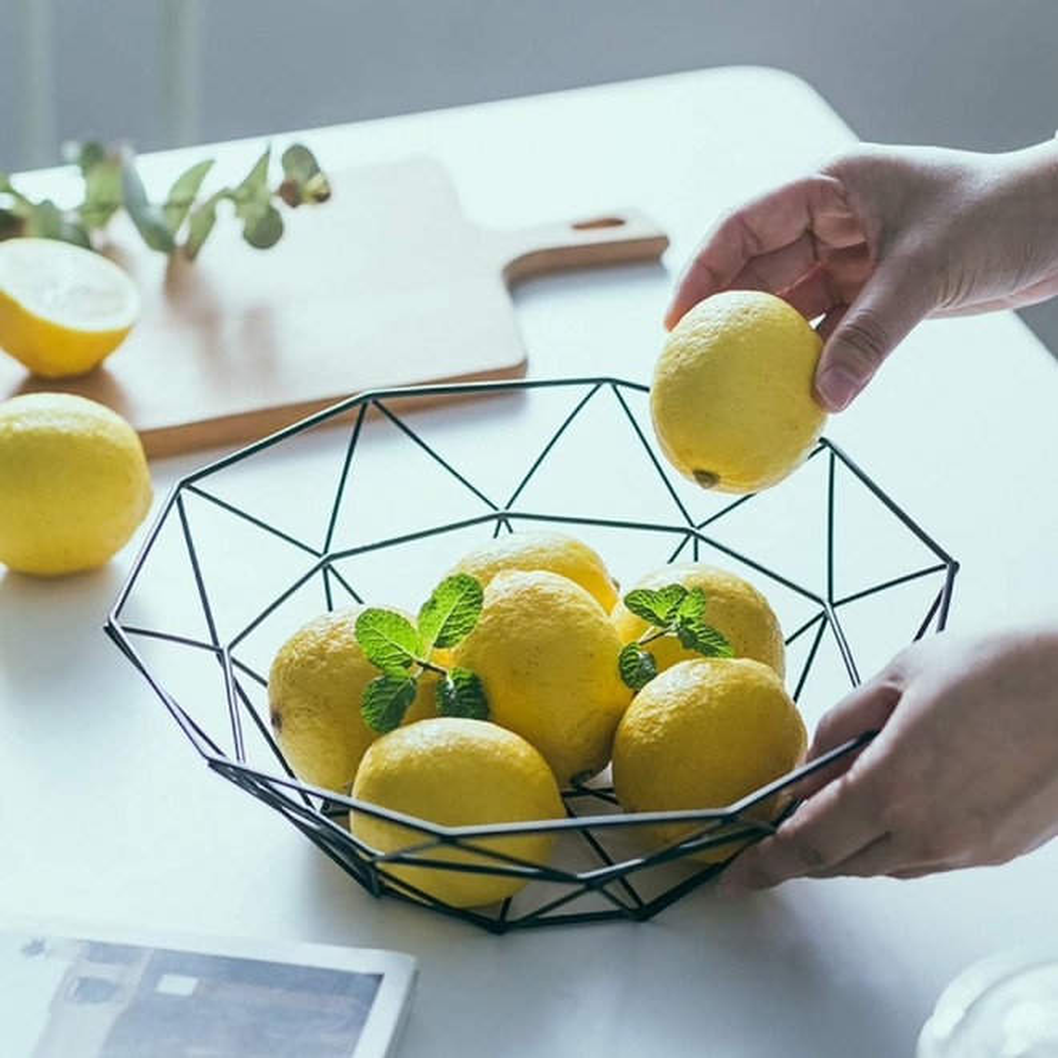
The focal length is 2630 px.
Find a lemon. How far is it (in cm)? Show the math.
Position in the image: (457, 799)
Endpoints: (359, 768), (553, 835)
Size in pixels = sqrt((553 - 359)**2 + (835 - 768)**2) = 205 px
Physical size ~ 5.9 cm
Distance = focal length * physical size / size in pixels = 2630 * 5.9 / 205 = 75.7 cm
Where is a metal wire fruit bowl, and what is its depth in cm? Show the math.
Position in the image: (452, 500)
Endpoints: (119, 597), (946, 609)
Size in pixels = sqrt((946 - 119)**2 + (609 - 597)**2) = 827 px
Physical size ~ 30.0 cm
Distance = focal length * physical size / size in pixels = 2630 * 30.0 / 827 = 95.4 cm
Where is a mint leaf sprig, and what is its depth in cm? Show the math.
Position in the image: (417, 656)
Endpoints: (377, 730), (470, 576)
Size in pixels = sqrt((470 - 377)**2 + (730 - 576)**2) = 180 px
Physical size ~ 5.3 cm
Distance = focal length * physical size / size in pixels = 2630 * 5.3 / 180 = 77.4 cm
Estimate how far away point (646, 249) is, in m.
1.170
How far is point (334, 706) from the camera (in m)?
0.785
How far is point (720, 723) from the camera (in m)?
0.763
